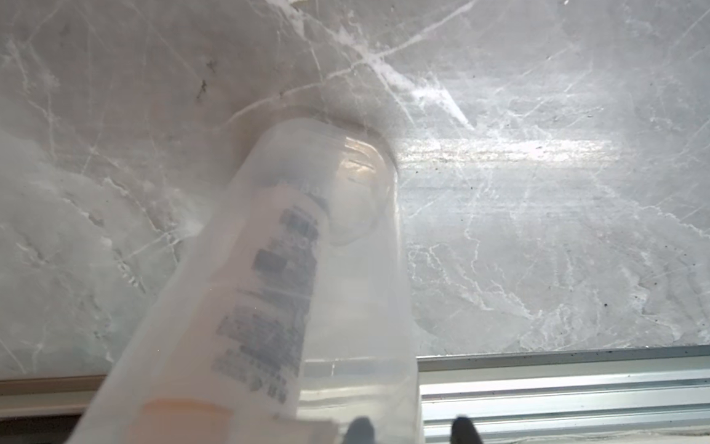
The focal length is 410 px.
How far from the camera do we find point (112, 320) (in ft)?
0.84

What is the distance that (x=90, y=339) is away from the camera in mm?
265

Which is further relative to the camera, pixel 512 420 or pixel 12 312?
pixel 512 420

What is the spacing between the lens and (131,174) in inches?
7.92

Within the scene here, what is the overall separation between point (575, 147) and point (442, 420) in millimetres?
213

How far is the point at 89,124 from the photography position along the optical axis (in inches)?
7.45

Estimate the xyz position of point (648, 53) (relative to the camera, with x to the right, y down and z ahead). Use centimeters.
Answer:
(12.1, -6.5, 15.2)

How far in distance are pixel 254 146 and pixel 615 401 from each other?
0.976 ft

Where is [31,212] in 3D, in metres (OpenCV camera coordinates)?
(-0.148, -0.005, 0.216)

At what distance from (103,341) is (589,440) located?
346mm

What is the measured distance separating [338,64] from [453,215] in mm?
87

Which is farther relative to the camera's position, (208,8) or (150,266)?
(150,266)

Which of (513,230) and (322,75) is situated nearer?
(322,75)

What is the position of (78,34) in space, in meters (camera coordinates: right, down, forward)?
(-0.101, -0.066, 0.168)

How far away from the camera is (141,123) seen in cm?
18.7

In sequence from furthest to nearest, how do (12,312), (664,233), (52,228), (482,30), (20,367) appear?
(20,367) → (12,312) → (52,228) → (664,233) → (482,30)

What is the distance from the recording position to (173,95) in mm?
179

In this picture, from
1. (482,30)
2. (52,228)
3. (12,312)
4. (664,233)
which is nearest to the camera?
(482,30)

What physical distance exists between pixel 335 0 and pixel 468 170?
0.09m

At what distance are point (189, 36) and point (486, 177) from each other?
5.30 inches

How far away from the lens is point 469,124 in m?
0.17

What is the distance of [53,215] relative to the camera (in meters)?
0.22

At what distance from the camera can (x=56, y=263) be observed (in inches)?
9.18
